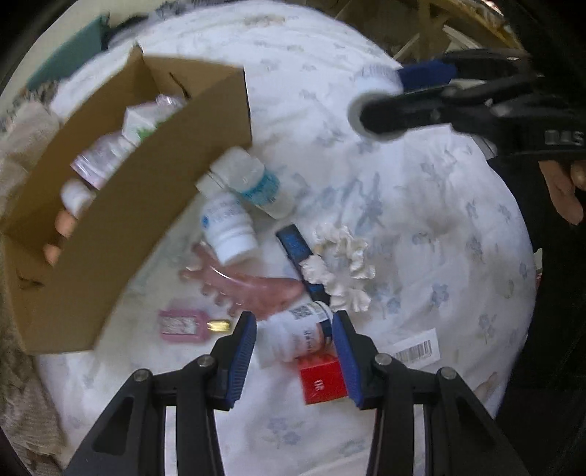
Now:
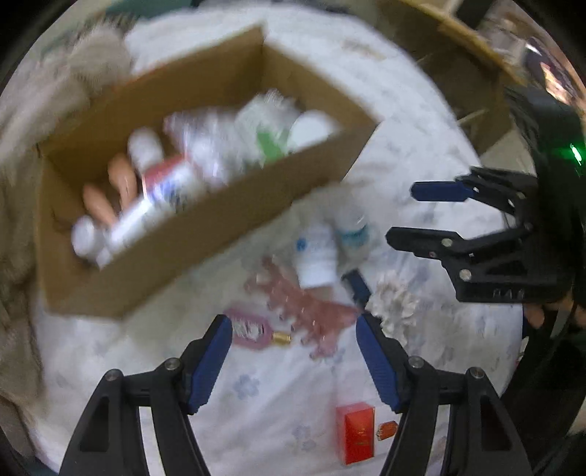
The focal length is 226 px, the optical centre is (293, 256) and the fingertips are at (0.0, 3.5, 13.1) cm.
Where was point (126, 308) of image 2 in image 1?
[93, 336]
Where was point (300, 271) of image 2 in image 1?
[215, 249]
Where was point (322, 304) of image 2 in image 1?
[257, 280]
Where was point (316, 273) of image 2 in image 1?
[228, 245]
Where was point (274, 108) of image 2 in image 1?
[157, 108]
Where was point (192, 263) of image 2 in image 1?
[129, 278]
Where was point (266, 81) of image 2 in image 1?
[162, 88]
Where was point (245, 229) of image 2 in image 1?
[162, 230]
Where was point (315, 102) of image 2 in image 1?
[196, 84]
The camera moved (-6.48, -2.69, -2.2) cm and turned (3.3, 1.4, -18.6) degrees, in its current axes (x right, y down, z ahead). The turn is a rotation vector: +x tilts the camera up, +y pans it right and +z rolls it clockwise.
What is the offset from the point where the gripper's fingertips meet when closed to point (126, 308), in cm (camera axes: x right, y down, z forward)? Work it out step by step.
Match in image 1: (93, 336)
Lens distortion: too large to triangulate
Estimated depth ≈ 14.8 cm
Right of the camera ≈ -14.1 cm
Down from the camera ≈ 4.4 cm
From the fingertips = (right, down, depth) − fingertips = (-14.1, 4.4, 14.8) − (0.0, 3.5, 13.1) = (-14.1, 0.9, 1.7) cm
Would closing now pinch that exact spot? no
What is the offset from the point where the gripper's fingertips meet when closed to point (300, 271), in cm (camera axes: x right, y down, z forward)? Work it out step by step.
Match in image 1: (215, 249)
Lens distortion: small
Corrected for the turn = (215, 249) rotated by (-3.3, -1.4, 18.6) degrees = (213, 236)
Parallax in x = 213 − 300 = -87 px
Pixels from centre = 213 − 293 = -80 px
Depth = (focal length × move right − pixels from centre × move ahead) / parallax = (226 × (-6.48) − (-80) × (-2.2)) / (-87) = (-1464.48 − 176) / (-87) = -1640.48 / (-87) = 18.9 cm
Right of the camera = (x − centre x) × depth / focal length = (300 − 293) × 18.9 / 226 = 0.6 cm
Down from the camera = (y − centre y) × depth / focal length = (271 − 256) × 18.9 / 226 = 1.3 cm
From the fingertips = (right, down, depth) − fingertips = (0.6, 1.3, 18.9) − (0.0, 3.5, 13.1) = (0.6, -2.2, 5.8) cm
Would closing now pinch that exact spot? no
